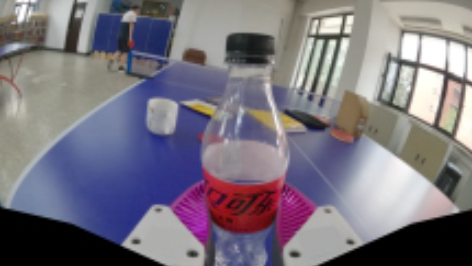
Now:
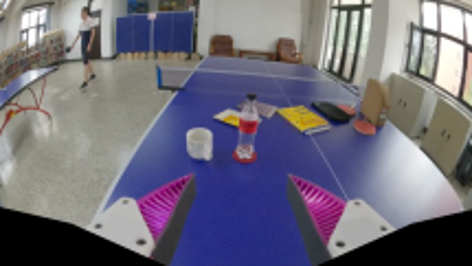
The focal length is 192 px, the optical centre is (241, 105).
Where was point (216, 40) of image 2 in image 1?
[189, 54]
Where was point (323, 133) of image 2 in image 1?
[299, 134]
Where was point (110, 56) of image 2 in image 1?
[85, 52]
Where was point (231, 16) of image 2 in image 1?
[208, 32]
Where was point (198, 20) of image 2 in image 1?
[175, 31]
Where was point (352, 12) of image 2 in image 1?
[329, 41]
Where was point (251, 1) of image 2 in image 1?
[230, 19]
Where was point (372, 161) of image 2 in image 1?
[355, 163]
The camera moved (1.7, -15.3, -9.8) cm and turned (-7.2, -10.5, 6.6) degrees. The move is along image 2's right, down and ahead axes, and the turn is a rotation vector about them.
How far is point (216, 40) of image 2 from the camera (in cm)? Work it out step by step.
Same point in image 1: (189, 54)
Lens distortion: small
Without the rotation = (189, 54) rotated by (7.2, 10.5, -6.6) degrees = (217, 34)
Parallax in y = 34 - 40 = -6 px, too small to triangulate
Depth by eye: about 584.3 cm
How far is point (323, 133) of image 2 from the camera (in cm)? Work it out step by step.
Same point in image 1: (299, 134)
Lens distortion: too large to triangulate
Depth by eye: about 90.6 cm
